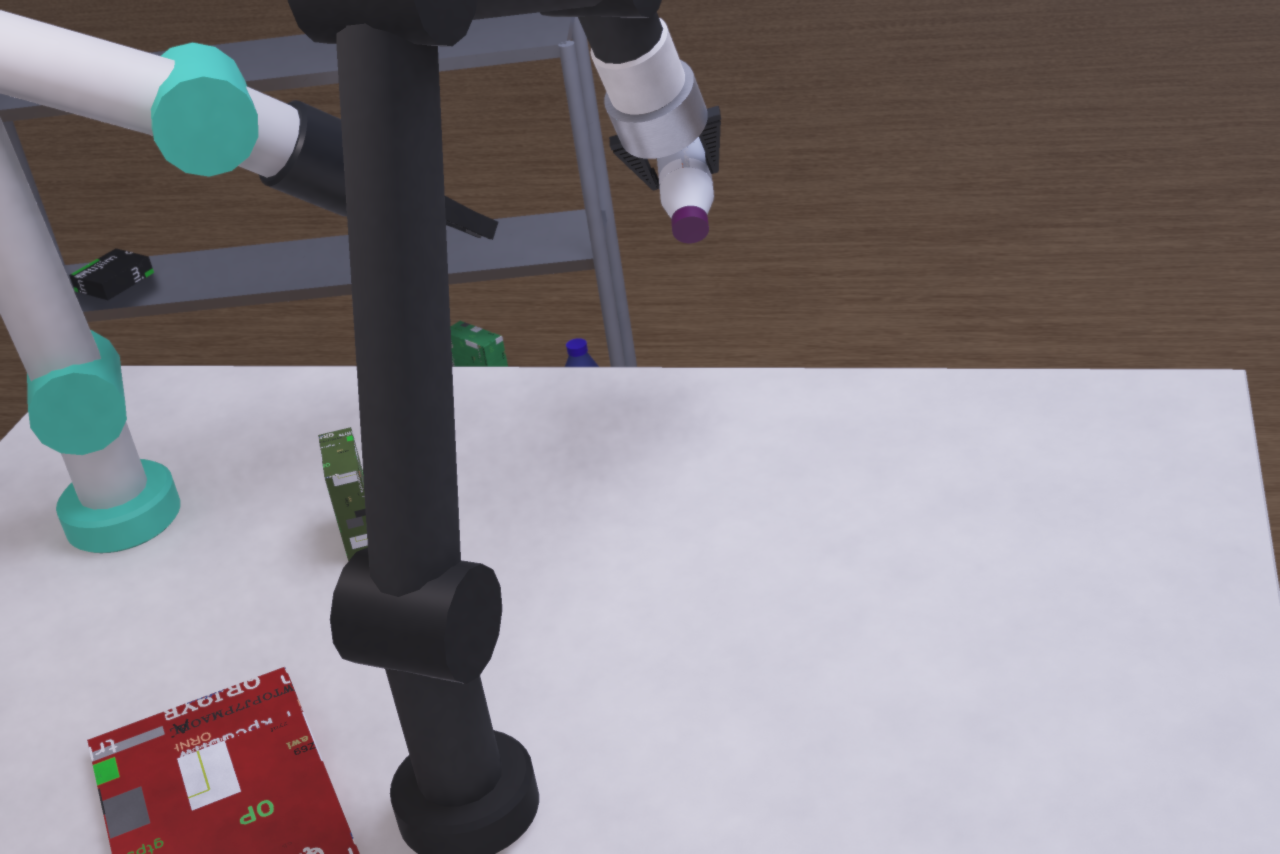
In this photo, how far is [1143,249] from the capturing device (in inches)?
132.01

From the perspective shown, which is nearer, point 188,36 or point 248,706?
point 248,706

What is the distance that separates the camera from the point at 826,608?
1.26 m

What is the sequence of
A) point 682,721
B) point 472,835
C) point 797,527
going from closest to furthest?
point 472,835
point 682,721
point 797,527

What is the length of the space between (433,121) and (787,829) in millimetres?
508

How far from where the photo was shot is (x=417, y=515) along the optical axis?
0.98 meters

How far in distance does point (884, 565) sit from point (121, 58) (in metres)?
0.70

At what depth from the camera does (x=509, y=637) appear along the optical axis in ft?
4.19

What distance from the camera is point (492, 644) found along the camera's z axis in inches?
41.00

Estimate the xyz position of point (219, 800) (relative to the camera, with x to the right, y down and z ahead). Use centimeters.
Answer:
(-29.4, 26.1, 114.8)

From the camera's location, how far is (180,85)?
4.009 feet

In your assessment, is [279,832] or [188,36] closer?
[279,832]

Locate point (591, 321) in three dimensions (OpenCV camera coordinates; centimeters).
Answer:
(-10.1, -21.9, 340.2)

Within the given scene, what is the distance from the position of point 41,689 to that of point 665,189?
639mm

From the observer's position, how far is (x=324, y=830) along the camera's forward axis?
3.643 ft

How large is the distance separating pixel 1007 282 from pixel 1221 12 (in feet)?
5.07

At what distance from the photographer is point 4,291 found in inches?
52.00
